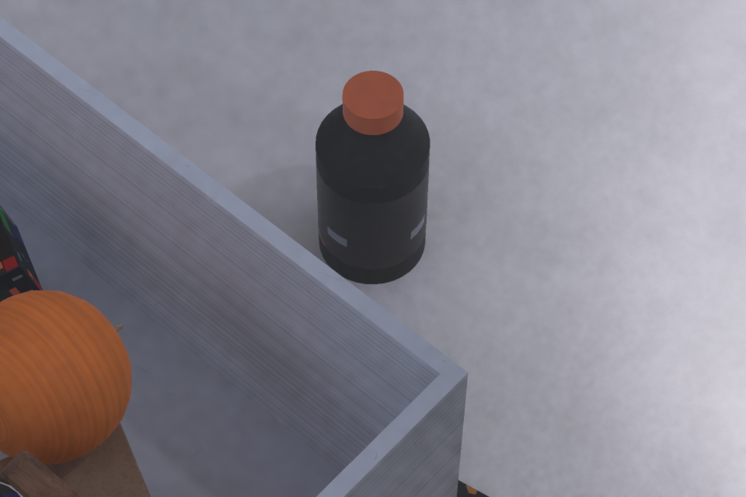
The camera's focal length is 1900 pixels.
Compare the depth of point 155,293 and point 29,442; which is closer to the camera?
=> point 29,442
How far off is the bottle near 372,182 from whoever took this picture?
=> Estimated at 37.0 inches.
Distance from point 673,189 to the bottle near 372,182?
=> roughly 7.9 inches
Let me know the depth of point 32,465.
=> 29.8 inches from the camera.
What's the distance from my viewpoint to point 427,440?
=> Roughly 31.4 inches from the viewpoint.
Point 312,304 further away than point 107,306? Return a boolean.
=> False
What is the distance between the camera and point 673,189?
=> Its depth is about 41.4 inches.
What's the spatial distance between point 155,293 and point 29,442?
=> Just about 6.6 inches.
